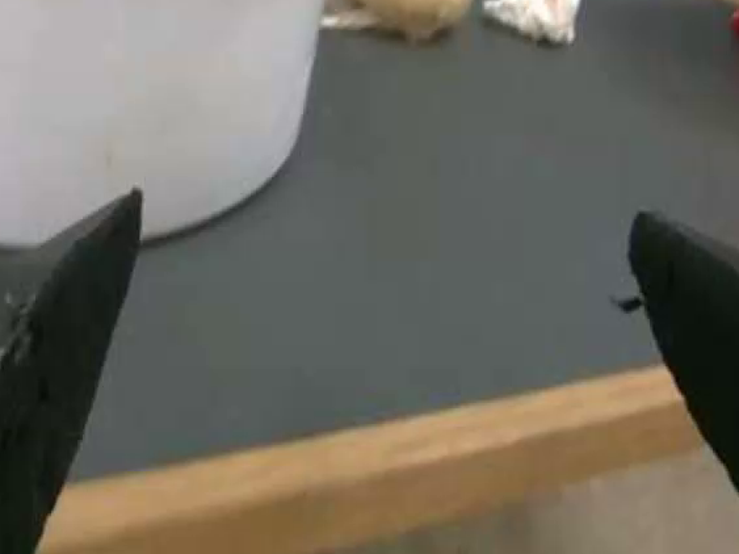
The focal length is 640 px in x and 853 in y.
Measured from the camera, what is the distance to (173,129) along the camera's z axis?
0.20m

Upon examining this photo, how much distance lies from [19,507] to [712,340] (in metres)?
0.10

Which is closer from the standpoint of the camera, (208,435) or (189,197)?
(208,435)

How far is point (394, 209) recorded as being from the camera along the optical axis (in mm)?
264

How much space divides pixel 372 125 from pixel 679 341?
0.22m

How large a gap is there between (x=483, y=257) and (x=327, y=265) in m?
0.06

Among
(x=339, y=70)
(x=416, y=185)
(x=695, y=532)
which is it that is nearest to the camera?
(x=416, y=185)

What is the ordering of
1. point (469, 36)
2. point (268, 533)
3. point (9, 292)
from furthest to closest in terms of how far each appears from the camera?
point (469, 36) > point (268, 533) > point (9, 292)

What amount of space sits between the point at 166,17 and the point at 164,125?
2.9cm

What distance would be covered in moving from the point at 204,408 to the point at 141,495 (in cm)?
2.7

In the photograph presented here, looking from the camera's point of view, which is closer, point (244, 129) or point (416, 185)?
point (244, 129)

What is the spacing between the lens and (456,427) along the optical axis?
192 millimetres

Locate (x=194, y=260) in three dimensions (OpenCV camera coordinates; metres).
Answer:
(-0.062, -0.005, 0.223)

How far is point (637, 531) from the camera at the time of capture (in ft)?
3.88

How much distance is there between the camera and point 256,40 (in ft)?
0.67

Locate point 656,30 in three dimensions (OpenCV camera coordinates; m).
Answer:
(0.222, -0.143, 0.498)

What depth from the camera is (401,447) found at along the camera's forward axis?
184 mm

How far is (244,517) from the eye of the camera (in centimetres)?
16.9

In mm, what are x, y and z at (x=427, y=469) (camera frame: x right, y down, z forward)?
(16, 41, 186)

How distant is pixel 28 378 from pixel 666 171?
31.6cm

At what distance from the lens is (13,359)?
81mm

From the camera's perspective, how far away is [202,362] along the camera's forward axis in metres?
0.19
